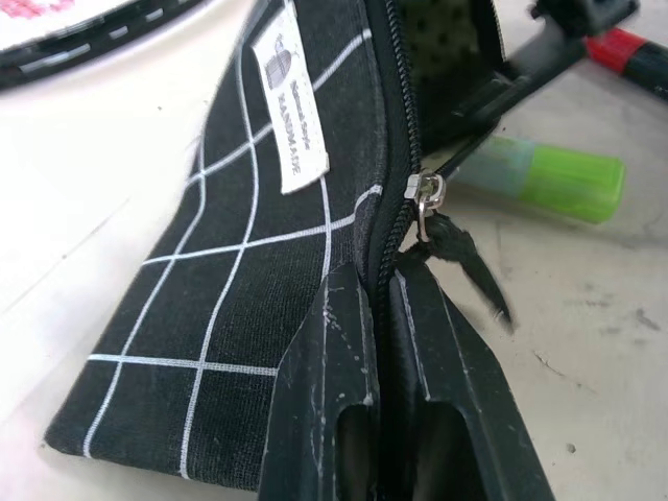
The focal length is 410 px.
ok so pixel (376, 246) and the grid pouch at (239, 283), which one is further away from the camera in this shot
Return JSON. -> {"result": "grid pouch at (239, 283)"}
